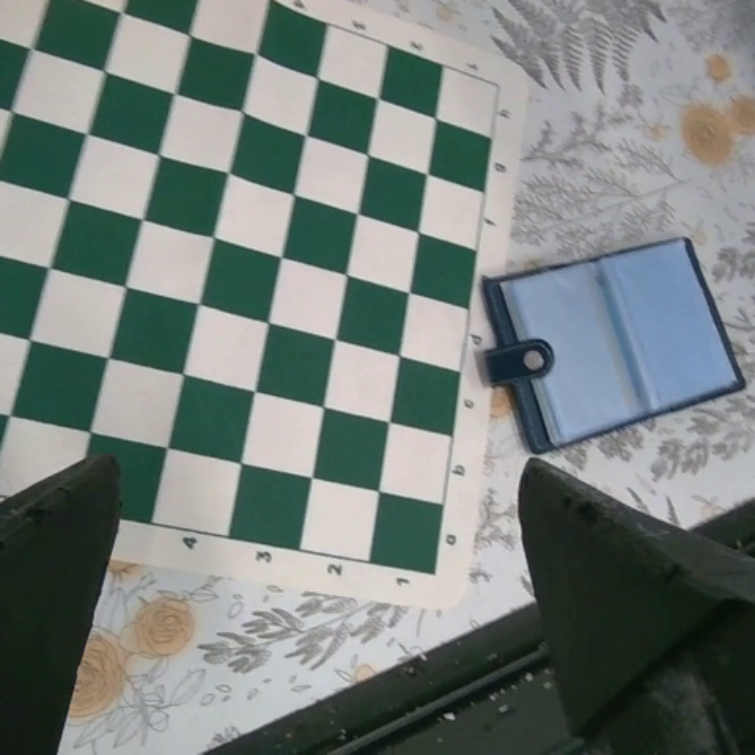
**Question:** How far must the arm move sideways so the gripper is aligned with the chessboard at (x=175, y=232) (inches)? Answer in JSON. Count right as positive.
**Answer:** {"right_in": -2.9}

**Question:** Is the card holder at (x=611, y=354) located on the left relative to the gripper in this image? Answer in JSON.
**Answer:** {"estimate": false}

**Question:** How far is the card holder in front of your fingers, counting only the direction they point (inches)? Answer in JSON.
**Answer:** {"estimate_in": 7.3}

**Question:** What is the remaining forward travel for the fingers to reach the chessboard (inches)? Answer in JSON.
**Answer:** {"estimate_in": 7.9}

